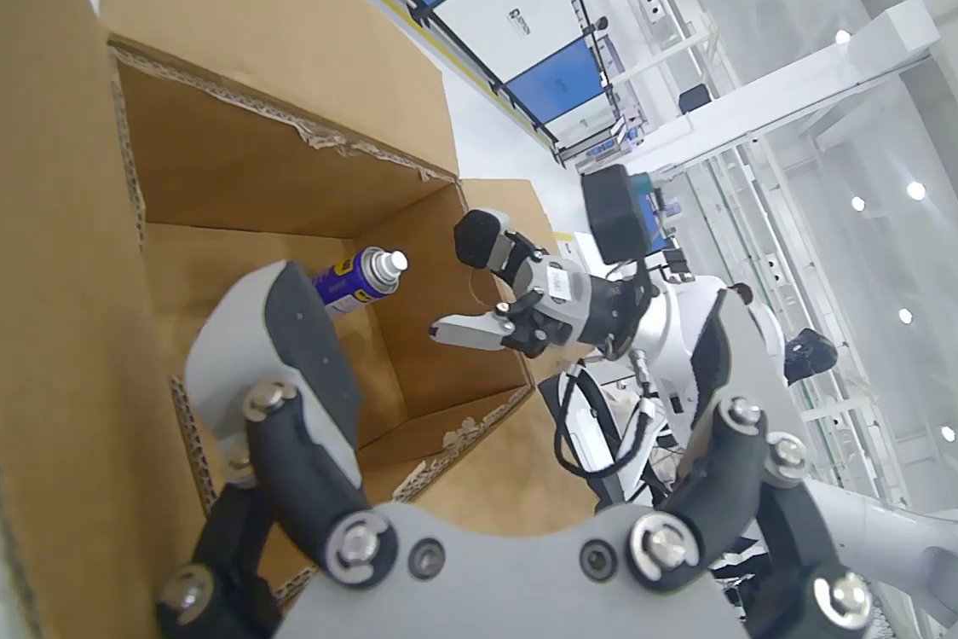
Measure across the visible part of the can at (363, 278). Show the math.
True size ≈ 4.2 cm
Opposite edges: (353, 257), (375, 301)
Size in pixels = √((375 − 353)² + (301 − 257)²) = 49 px
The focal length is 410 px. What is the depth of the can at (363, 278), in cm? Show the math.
Distance = focal length × true size / size in pixels = 410 × 4.2 / 49 = 35.1 cm
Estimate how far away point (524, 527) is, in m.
0.270
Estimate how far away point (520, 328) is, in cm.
29.5
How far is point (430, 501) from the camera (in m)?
0.218
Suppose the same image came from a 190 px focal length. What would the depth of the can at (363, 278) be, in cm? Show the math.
Distance = focal length × true size / size in pixels = 190 × 4.2 / 49 = 16.3 cm
